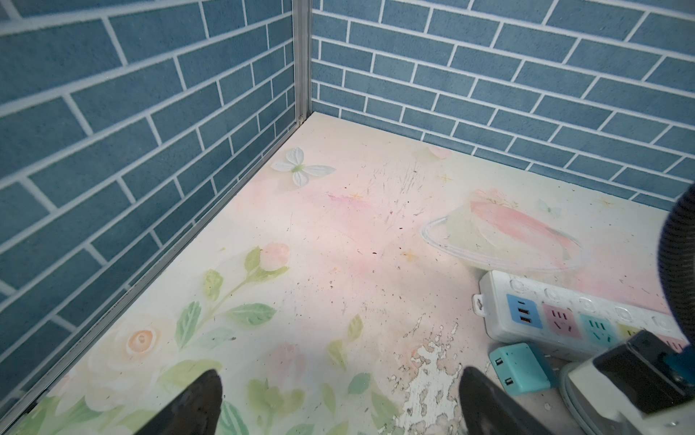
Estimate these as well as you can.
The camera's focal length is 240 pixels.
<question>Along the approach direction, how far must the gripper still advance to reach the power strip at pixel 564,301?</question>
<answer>Looks like 16.9 cm.</answer>
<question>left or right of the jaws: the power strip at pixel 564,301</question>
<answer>right</answer>
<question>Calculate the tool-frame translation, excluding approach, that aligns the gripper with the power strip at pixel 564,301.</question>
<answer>You'd move 27.7 cm right and 11.7 cm down.</answer>
